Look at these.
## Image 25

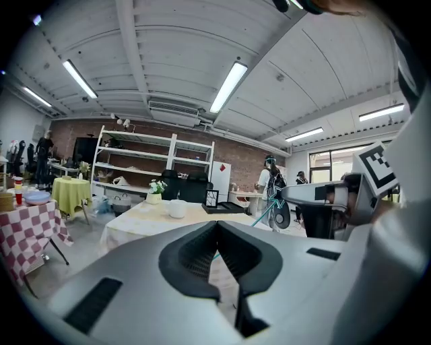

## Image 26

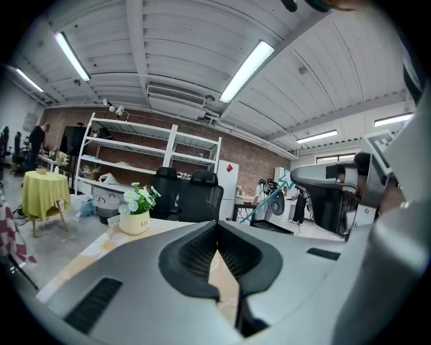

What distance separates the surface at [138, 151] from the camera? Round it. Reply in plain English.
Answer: Relative to the camera, the surface at [138, 151] sits at a depth of 6ft.
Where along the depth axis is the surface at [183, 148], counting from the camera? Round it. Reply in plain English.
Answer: The surface at [183, 148] is at a depth of 8ft.
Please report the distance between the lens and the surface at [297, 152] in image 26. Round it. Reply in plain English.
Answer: Seen from the camera, the surface at [297, 152] in image 26 lies at a depth of 12ft.
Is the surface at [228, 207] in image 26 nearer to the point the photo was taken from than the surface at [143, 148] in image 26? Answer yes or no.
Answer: No.
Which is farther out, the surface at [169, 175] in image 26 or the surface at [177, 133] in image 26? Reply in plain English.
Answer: Between the surface at [169, 175] in image 26 and the surface at [177, 133] in image 26, the greater distance from the camera belongs to the surface at [177, 133] in image 26.
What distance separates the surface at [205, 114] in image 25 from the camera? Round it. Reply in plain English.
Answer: The camera's distance to the surface at [205, 114] in image 25 comes out to 9ft.
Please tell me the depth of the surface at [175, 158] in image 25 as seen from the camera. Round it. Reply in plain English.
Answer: The z-distance from the camera to the surface at [175, 158] in image 25 is 7ft.
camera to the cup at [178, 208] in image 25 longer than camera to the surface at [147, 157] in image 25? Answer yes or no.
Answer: No.
